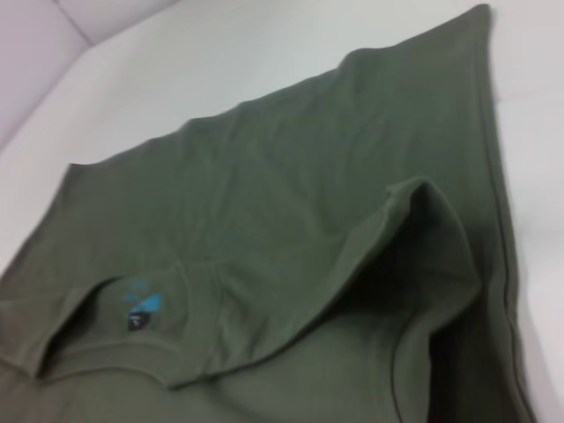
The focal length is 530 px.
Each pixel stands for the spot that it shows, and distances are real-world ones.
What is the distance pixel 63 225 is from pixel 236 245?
29.4 cm

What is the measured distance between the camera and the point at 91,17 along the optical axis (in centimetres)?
111.1

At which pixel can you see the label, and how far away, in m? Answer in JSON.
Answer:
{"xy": [140, 307], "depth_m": 0.421}

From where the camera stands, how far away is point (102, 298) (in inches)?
18.13

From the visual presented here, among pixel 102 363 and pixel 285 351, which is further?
pixel 102 363

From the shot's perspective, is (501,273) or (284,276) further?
(284,276)

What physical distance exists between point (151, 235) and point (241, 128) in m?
0.143

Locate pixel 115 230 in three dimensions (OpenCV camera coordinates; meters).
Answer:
(-0.172, 0.017, 0.537)

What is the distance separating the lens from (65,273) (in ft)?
1.734

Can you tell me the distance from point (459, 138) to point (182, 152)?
0.317m

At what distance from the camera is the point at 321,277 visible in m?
0.337

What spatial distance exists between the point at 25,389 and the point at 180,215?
0.616 feet

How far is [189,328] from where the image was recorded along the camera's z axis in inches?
14.76

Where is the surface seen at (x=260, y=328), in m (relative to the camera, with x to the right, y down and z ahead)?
(-0.017, 0.072, 0.337)

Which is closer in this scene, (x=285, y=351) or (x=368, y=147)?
(x=285, y=351)

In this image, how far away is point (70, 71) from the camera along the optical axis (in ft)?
3.685

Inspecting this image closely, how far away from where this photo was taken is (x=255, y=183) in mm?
460

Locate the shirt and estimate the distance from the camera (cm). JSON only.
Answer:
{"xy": [291, 177], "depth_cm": 43.7}

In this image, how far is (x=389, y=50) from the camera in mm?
495
